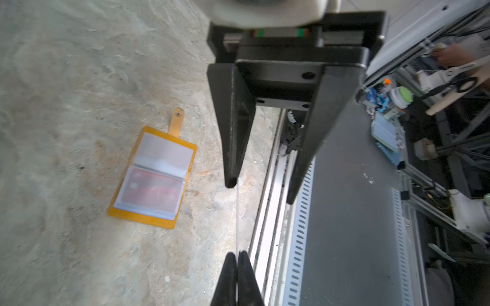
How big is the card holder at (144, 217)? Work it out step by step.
Physical span ~ 20.2 cm
Opposite edges: (140, 222), (175, 109)
Apparent span = sqrt((175 - 140)**2 + (222 - 109)**2) = 118 px
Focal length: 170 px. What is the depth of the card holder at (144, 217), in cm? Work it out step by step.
Depth = focal length * physical span / apparent span = 170 * 20.2 / 118 = 29.1 cm
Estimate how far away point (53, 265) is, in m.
0.232
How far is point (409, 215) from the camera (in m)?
0.591
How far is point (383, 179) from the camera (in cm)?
59.0
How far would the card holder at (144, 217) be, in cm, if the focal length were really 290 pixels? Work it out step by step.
Depth = focal length * physical span / apparent span = 290 * 20.2 / 118 = 49.6 cm
